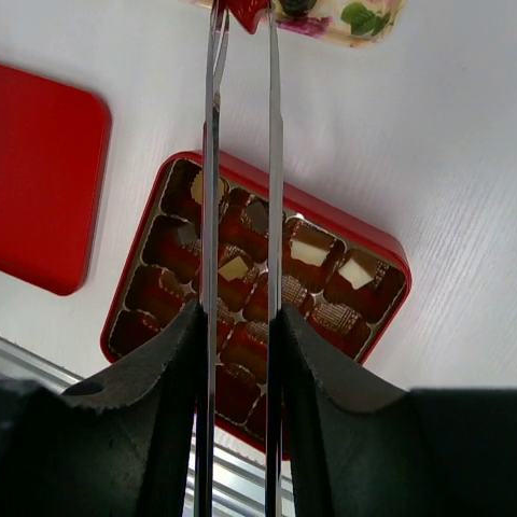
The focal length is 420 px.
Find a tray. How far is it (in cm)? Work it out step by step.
Location: (340, 22)
Endpoints: (278, 23), (394, 23)
Span in pixels = 394 - 278 = 116 px
Physical span ~ 7.4 cm
Distance = focal length * physical span / span in pixels = 420 * 7.4 / 116 = 26.8 cm
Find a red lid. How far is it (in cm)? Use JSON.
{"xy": [15, 140], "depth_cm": 37.2}
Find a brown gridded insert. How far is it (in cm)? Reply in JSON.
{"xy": [173, 223], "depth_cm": 31.1}
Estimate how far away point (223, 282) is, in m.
0.33
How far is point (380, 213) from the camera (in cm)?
30.7
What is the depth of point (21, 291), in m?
0.42
